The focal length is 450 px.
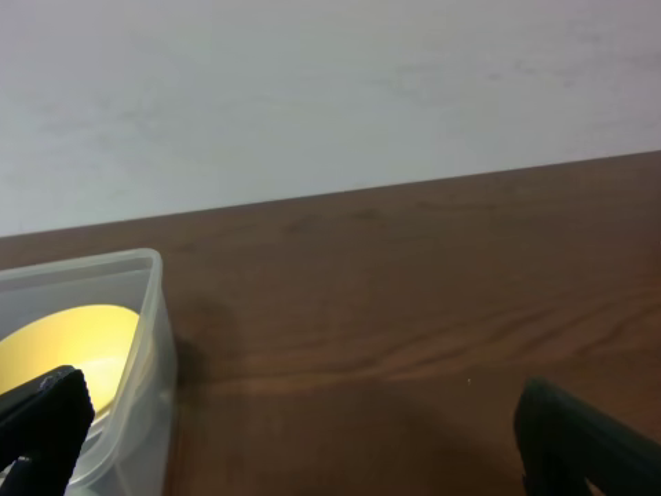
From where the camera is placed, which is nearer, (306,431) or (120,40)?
(306,431)

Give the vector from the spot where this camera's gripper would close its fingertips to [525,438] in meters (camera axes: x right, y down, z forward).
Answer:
(0.048, 0.005, 0.001)

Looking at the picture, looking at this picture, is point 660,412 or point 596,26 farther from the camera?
point 596,26

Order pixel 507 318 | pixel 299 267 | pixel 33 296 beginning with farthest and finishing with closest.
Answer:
pixel 299 267 > pixel 507 318 > pixel 33 296

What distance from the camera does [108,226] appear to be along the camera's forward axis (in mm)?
595

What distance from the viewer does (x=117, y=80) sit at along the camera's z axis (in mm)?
512

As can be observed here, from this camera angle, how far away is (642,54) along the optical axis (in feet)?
1.933

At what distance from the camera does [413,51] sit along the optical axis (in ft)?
1.794

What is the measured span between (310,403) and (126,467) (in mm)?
139

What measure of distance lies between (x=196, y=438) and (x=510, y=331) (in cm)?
24.9

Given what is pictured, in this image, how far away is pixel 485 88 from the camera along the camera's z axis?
0.583 meters

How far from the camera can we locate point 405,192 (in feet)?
1.993

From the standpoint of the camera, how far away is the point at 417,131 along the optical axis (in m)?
0.598

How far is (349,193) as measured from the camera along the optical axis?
619mm

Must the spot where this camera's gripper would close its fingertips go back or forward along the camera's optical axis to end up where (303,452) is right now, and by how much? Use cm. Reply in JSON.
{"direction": "forward", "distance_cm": 18.5}

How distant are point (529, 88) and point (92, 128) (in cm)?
55.7

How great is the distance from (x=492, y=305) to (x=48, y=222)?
571 mm

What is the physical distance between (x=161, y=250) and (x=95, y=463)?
37.3 centimetres

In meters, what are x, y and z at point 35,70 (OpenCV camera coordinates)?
(-0.347, -0.208, 0.495)

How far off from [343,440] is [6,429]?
0.807 ft

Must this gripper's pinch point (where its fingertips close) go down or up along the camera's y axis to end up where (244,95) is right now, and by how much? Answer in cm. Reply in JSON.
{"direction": "up", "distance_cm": 22.2}

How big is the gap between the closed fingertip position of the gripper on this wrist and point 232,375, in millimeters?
264

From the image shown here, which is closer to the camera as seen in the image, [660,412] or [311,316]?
[660,412]

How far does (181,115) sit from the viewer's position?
1.777ft

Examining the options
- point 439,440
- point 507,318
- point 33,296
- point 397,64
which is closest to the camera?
point 439,440

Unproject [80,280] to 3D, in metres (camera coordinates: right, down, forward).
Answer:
(-0.182, 0.024, 0.311)

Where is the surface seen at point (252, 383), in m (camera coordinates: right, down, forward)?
(-0.059, 0.102, 0.331)
